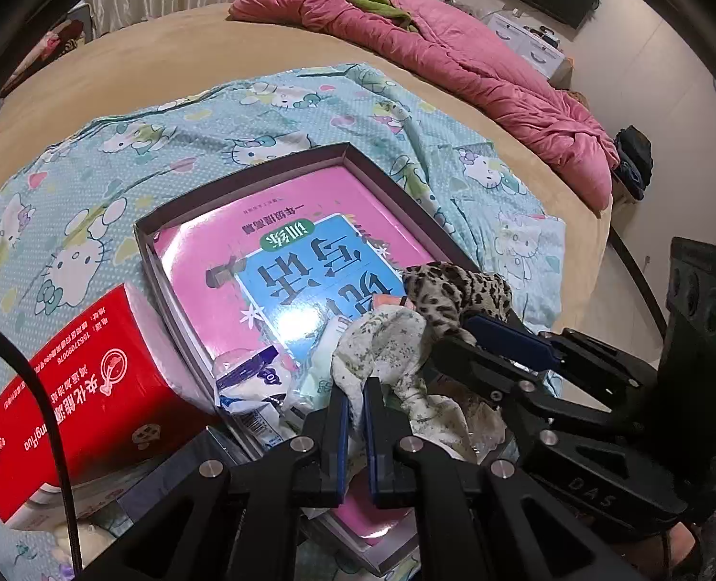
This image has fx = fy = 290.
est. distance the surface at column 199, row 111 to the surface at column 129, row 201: 18.0 centimeters
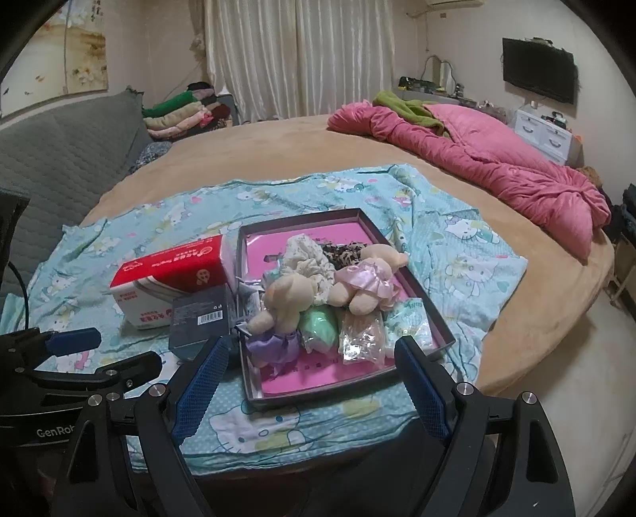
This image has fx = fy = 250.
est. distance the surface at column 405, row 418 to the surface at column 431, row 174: 69.7 centimeters
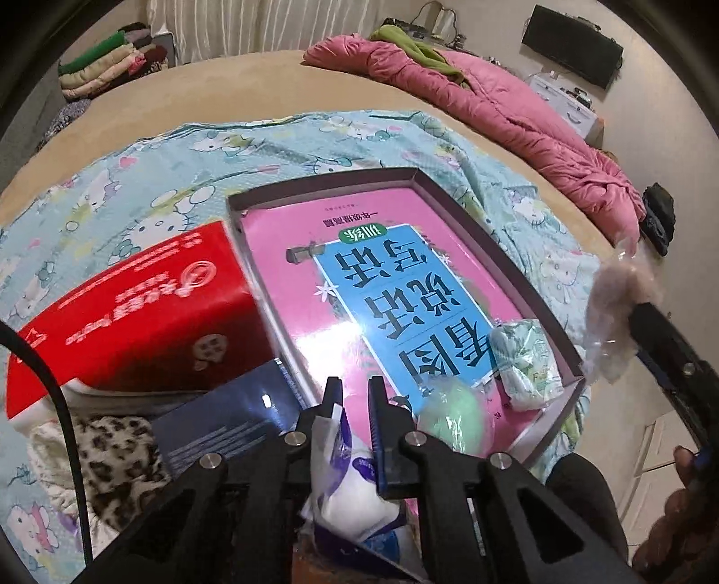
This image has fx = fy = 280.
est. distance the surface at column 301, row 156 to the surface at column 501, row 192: 29.9 centimeters
